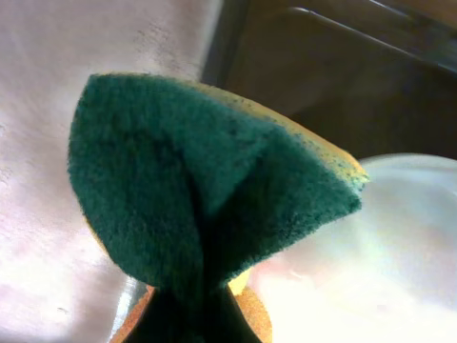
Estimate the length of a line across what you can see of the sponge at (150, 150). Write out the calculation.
Physical size ~ 6.3 cm
Edges: (84, 88), (265, 256)
Size in pixels = sqrt((265 - 84)**2 + (256 - 88)**2) = 247 px
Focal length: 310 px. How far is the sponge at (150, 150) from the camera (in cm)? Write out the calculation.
Depth = focal length * physical size / size in pixels = 310 * 6.3 / 247 = 7.9 cm
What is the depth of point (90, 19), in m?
0.15
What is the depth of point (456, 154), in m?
0.20
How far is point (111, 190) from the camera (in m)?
0.08
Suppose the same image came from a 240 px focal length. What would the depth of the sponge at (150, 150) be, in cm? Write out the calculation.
Depth = focal length * physical size / size in pixels = 240 * 6.3 / 247 = 6.1 cm
